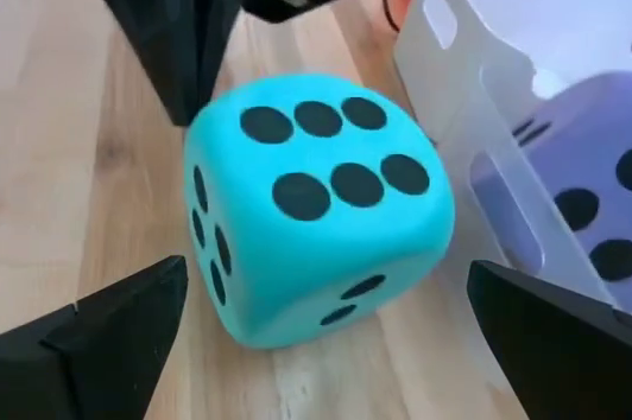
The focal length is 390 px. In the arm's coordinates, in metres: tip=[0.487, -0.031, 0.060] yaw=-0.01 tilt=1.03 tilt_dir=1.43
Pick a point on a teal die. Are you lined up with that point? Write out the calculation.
Teal die: pixel (311, 207)
Spot straight below the gripper: (331, 273)
Gap right in the picture ≈ -0.009 m
Gap up in the picture ≈ 0.012 m
Picture right, in the arm's axes = (cos(yaw), sin(yaw)) = (cos(-0.01), sin(-0.01)) = (1.000, -0.010)
Picture up, in the arm's axes = (-sin(yaw), cos(yaw)) = (0.010, 1.000)
Move = gap right * picture right + gap up * picture up = -0.009 * (1.000, -0.010) + 0.012 * (0.010, 1.000) = (-0.009, 0.012) m
Target = tip + move = (0.487, -0.031) + (-0.009, 0.012) = (0.478, -0.019) m
Length of the move = sqrt((-0.009)^2 + 0.012^2) = 0.015 m
Lined up (within 0.02 m)? 0.015 < 0.02, so yes
